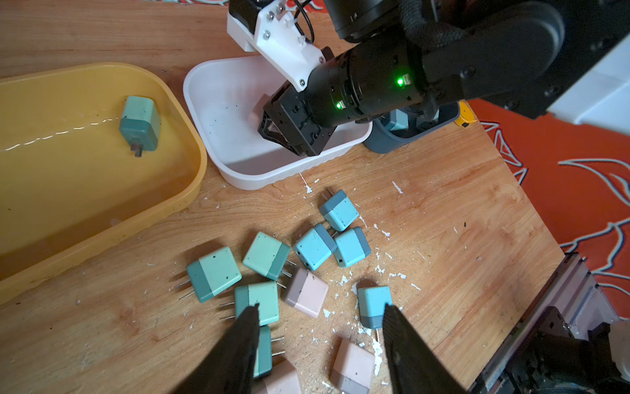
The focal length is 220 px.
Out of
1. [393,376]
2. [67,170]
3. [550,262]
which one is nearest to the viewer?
[393,376]

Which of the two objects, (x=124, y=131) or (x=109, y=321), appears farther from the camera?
(x=124, y=131)

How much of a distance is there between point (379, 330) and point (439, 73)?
299 mm

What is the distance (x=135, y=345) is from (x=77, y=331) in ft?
0.16

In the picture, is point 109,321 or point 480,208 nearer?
point 109,321

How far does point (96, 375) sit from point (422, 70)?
1.173 feet

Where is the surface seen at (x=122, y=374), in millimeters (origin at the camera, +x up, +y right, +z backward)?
(-161, -183, -206)

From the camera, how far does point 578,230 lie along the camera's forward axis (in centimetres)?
54.9

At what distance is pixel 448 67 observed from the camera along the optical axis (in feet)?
0.43

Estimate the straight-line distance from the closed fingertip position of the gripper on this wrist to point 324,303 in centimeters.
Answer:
21.6

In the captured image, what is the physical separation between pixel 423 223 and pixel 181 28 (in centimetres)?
51.3

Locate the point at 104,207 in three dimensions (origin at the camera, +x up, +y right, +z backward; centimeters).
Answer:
(-1.8, -23.5, -24.1)

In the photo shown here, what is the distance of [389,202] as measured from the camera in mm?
389

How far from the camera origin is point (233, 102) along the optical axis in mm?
340

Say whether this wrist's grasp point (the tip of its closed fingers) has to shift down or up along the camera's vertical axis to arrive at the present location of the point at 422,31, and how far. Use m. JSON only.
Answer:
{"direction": "up", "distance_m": 0.135}

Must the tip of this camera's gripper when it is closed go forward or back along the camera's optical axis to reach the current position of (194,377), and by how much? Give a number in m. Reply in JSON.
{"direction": "back", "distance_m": 0.035}

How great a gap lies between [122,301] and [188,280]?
0.194ft

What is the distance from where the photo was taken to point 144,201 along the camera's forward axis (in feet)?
0.84

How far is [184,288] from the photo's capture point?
24.4 cm

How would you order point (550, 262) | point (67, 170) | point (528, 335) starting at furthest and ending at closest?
point (550, 262) → point (528, 335) → point (67, 170)

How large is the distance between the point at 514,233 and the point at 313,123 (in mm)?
530

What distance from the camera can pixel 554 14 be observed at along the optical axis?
3.92 inches

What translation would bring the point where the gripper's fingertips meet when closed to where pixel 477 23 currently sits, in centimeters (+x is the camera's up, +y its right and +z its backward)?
(13.3, 8.4, -2.2)

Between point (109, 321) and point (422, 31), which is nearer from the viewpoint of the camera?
point (422, 31)

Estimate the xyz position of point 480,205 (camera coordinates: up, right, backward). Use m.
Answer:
(-0.030, 0.348, -0.476)

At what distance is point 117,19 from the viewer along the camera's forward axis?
32.5 centimetres

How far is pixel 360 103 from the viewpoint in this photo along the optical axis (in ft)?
0.59
